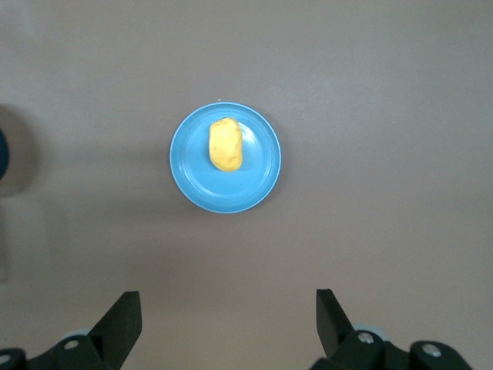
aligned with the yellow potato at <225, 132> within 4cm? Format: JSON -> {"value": false}
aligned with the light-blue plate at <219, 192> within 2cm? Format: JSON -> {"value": false}
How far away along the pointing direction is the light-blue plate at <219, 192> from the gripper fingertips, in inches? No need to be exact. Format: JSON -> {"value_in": 16}
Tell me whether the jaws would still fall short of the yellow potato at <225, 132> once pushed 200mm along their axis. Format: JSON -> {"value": true}
